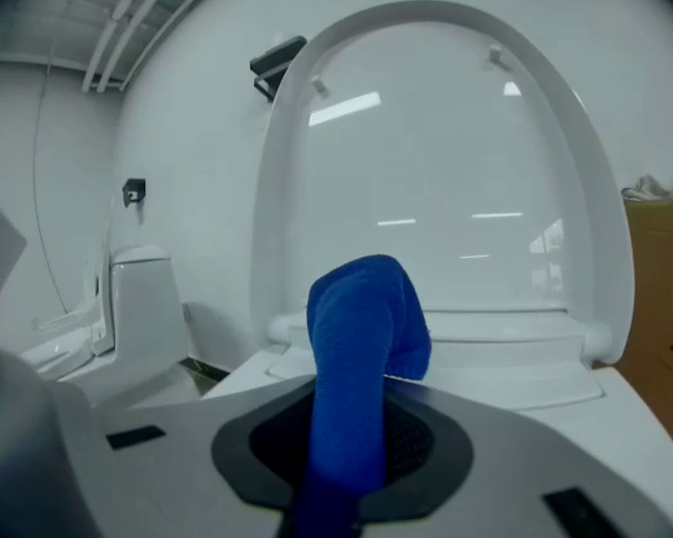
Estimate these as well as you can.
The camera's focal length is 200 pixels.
From the camera, how far is the cloth near (x=361, y=363)? Answer: 7.6 cm.
From the camera, how far is the lid near (x=445, y=169)? Answer: 18.2 cm.
From the camera, how far is pixel (x=345, y=254)? Answer: 22.7 cm.
From the camera, how far is pixel (x=357, y=174)? Answer: 22.2 cm.
From the camera, how far is pixel (x=339, y=346)? Answer: 8.0 cm.
From the camera, how far is pixel (x=337, y=326)? Answer: 8.5 cm.
distance camera pixel (x=450, y=145) Answer: 17.8 cm.
